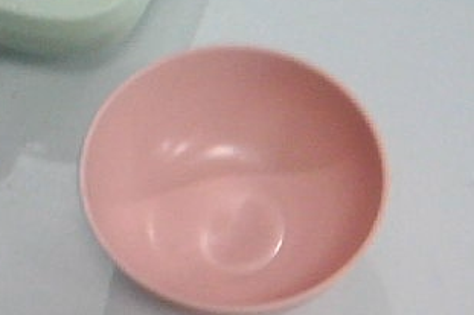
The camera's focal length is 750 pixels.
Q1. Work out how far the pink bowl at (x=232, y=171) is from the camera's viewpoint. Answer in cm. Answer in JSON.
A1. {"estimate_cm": 38.5}

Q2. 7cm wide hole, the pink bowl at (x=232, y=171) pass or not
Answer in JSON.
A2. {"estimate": false}

